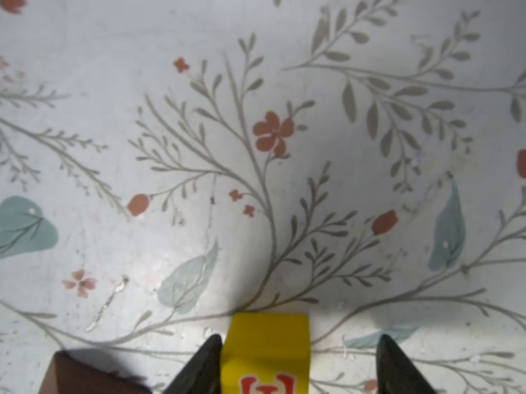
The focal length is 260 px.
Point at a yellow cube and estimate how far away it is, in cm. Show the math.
Position in the image: (266, 345)
Opposite edges: (221, 369), (309, 369)
Size in pixels = 309 - 221 = 88 px
Real size ~ 2.8 cm
Distance = focal length * real size / size in pixels = 260 * 2.8 / 88 = 8.3 cm
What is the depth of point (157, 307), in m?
0.099
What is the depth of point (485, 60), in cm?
8.1
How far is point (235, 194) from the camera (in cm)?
8.9
